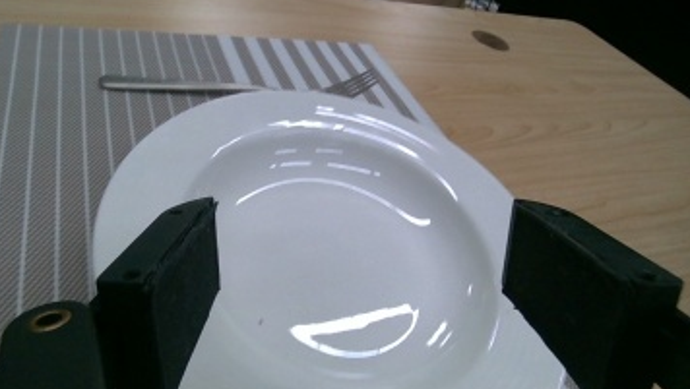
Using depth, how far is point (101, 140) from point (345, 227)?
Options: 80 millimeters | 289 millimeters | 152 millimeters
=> 152 millimeters
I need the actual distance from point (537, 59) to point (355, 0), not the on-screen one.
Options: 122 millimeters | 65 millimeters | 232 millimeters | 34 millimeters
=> 232 millimeters
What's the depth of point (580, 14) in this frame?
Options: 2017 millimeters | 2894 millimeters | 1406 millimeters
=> 1406 millimeters
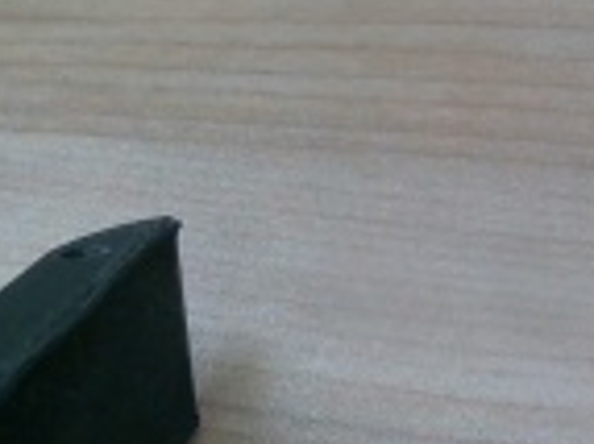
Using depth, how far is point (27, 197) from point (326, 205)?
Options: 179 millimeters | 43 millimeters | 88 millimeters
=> 43 millimeters
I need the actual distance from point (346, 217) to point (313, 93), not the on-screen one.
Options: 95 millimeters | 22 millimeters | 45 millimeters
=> 22 millimeters
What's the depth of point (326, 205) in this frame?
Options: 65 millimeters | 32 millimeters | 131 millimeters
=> 131 millimeters
